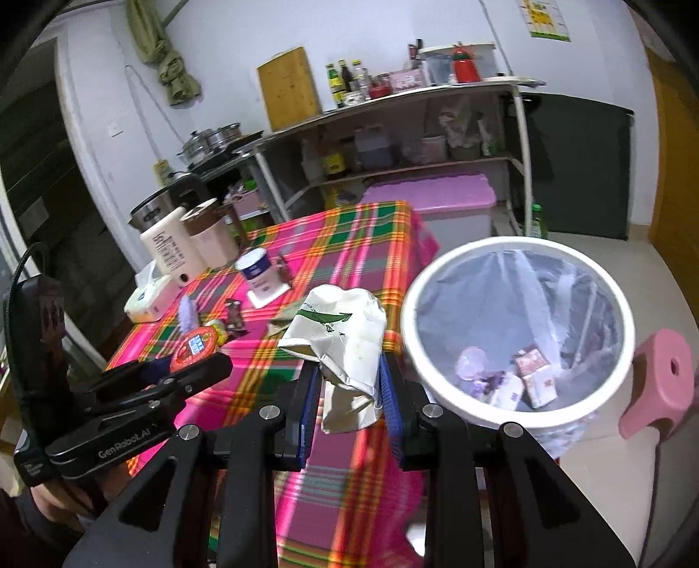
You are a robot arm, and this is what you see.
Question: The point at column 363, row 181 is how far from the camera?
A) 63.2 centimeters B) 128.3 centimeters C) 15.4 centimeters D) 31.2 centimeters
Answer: B

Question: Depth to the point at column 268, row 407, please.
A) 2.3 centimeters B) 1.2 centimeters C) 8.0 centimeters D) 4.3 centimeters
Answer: C

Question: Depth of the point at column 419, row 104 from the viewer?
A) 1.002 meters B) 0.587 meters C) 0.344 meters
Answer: A

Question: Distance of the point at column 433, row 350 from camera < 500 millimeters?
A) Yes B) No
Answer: A

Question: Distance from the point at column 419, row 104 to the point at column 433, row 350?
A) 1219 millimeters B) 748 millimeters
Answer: A

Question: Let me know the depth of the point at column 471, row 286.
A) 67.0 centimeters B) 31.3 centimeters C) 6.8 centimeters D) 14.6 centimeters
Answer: B

